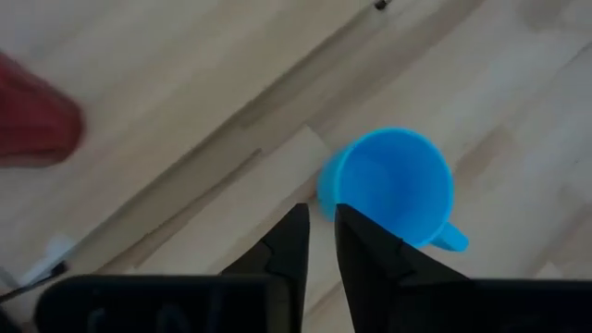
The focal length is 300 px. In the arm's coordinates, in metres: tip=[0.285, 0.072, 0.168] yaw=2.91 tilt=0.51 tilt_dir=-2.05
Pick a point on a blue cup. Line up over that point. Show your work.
Blue cup: pixel (393, 185)
Where the gripper would land: (285, 216)
Offset right in the image: about 0.097 m
Offset up in the image: about 0.027 m
Image right, in the arm's axes = (cos(yaw), sin(yaw)) = (cos(2.91), sin(2.91)) = (-0.973, 0.230)
Image up, in the arm's axes = (-sin(yaw), cos(yaw)) = (-0.230, -0.973)
Move = offset right * image right + offset up * image up = 0.097 * (-0.973, 0.230) + 0.027 * (-0.230, -0.973) = (-0.101, -0.004) m
Target = tip + move = (0.285, 0.072) + (-0.101, -0.004) = (0.184, 0.068) m
Distance to move = sqrt((-0.101)^2 + (-0.004)^2) = 0.101 m
Lined up before the move (within 0.02 m)? 0.101 >= 0.02, so no
